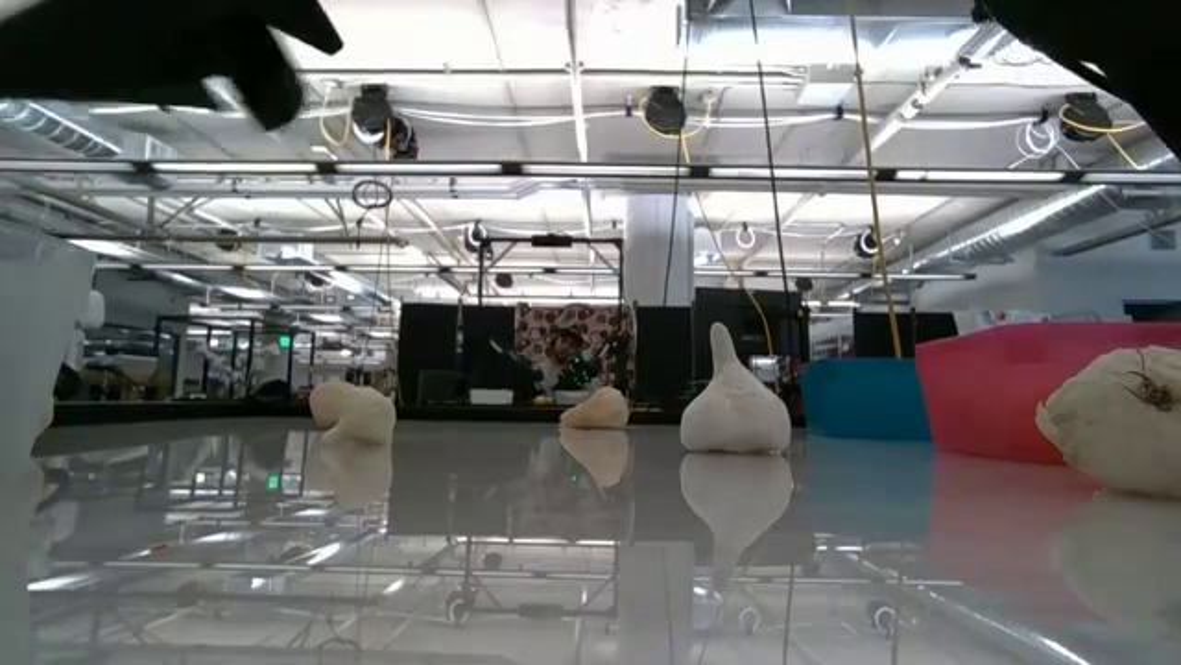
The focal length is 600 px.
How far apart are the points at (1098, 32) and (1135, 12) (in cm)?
1.7
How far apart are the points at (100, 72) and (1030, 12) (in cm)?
41.5
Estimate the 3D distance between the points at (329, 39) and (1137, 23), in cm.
42.9
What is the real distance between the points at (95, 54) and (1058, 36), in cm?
43.4
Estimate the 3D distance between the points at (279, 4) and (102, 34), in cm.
18.0
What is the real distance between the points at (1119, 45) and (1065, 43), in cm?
2.3
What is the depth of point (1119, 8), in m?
0.295
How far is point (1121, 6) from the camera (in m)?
0.294
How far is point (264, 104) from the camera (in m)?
0.237
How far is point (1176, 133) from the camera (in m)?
0.334
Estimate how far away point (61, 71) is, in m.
0.195
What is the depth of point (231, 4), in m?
0.218
